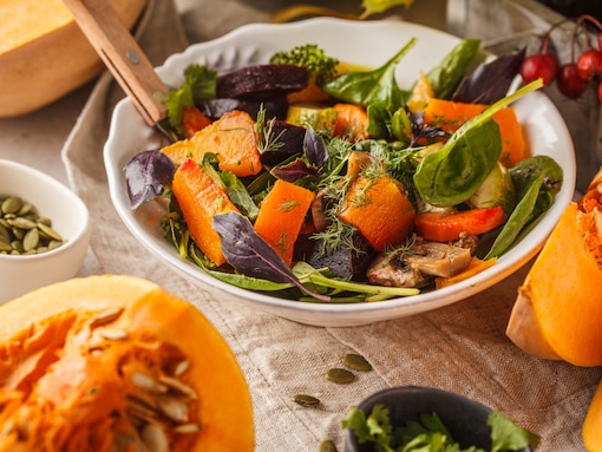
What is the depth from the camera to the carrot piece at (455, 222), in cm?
73.9
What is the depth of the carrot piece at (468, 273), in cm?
71.5
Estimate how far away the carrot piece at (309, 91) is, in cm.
84.5
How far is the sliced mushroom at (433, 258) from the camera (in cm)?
71.7
